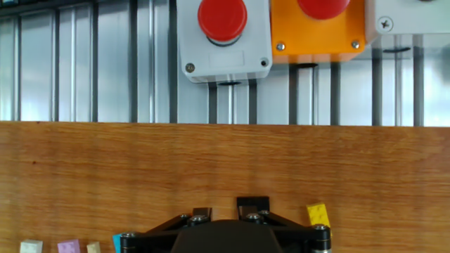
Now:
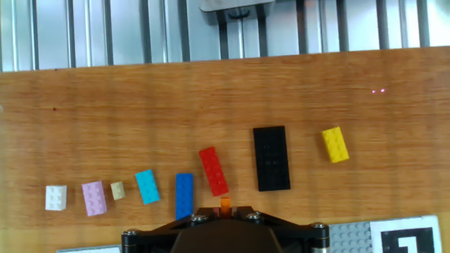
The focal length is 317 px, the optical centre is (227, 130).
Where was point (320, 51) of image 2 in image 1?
[310, 123]
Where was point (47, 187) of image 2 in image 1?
[22, 243]
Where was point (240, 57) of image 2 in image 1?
[229, 123]
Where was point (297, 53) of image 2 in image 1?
[286, 123]
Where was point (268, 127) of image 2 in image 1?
[252, 196]
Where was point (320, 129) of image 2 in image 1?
[305, 203]
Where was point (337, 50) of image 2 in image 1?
[328, 123]
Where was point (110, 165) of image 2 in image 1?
[87, 224]
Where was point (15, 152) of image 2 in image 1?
out of view
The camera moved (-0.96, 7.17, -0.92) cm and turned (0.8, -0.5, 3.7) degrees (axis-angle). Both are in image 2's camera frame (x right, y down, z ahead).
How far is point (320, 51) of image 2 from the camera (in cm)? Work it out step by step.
Match in image 1: (310, 123)
Lens distortion: small
With the camera's turn undone = (310, 123) rotated by (-0.8, 0.5, -3.7) degrees = (312, 122)
Shift in y = 122 - 51 = 71 px
Pixels from centre = 122 - 130 = -8 px
Depth = (focal length * move down - pixels from centre * move ahead) / shift = (317 * 7.17 - (-8) * (-0.92)) / 71 = (2272.89 - 7.36) / 71 = 2265.53 / 71 = 31.9 cm
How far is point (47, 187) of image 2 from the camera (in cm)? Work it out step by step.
Match in image 1: (22, 243)
Lens distortion: small
With the camera's turn undone = (22, 243) rotated by (-0.8, 0.5, -3.7) degrees = (33, 260)
Shift in y = 260 - 187 = 73 px
Pixels from centre = 260 - 130 = 130 px
Depth = (focal length * move down - pixels from centre * move ahead) / shift = (317 * 7.17 - 130 * (-0.92)) / 73 = (2272.89 - (-119.6)) / 73 = 2392.49 / 73 = 32.8 cm
